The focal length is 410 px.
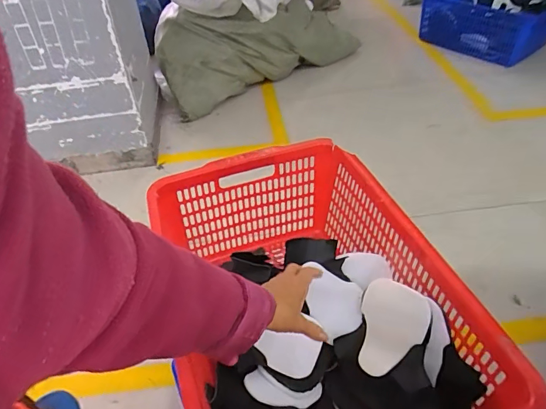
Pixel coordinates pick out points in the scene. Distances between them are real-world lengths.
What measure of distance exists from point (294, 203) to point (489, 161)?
2.991 feet

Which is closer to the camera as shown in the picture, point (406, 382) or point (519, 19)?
point (406, 382)

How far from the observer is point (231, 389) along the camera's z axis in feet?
1.988

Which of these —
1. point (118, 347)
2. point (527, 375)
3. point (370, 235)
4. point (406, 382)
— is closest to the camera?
point (118, 347)

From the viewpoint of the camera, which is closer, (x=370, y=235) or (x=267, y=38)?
(x=370, y=235)

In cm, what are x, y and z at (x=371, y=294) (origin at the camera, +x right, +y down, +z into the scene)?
(15.4, 14.2, 66.3)

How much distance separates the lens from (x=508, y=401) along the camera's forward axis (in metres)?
0.515

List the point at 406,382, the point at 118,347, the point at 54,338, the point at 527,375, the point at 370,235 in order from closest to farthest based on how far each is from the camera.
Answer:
the point at 54,338 → the point at 118,347 → the point at 527,375 → the point at 406,382 → the point at 370,235

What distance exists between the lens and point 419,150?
1528mm

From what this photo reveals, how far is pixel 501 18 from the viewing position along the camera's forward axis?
6.043 ft

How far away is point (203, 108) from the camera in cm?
162.2

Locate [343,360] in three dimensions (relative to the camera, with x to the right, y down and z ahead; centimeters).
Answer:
(11.1, 24.7, 66.2)

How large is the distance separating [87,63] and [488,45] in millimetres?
1697

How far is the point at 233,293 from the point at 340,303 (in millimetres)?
315

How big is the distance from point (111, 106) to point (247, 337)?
1.134 m

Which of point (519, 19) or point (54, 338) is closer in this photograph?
point (54, 338)

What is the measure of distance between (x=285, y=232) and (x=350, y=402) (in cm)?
38.4

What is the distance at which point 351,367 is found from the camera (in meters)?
0.654

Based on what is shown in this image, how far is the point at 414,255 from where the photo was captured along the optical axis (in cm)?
66.2

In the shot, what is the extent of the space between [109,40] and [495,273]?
1272 mm

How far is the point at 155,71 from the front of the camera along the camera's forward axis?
176.0 centimetres

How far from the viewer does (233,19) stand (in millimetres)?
1523

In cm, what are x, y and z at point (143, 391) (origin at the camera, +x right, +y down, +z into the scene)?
(-30.0, 43.5, 92.8)
